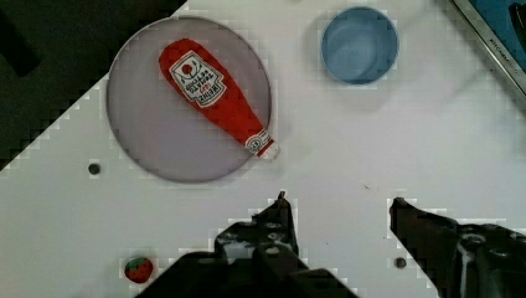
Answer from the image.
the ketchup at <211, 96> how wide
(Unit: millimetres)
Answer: 64 mm
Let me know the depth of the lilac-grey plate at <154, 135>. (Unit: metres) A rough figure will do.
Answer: 0.58 m
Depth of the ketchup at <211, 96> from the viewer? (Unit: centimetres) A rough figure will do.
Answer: 54 cm
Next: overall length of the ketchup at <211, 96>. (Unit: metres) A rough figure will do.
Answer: 0.22 m
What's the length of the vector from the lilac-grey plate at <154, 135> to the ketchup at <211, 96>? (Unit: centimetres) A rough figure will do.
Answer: 11 cm
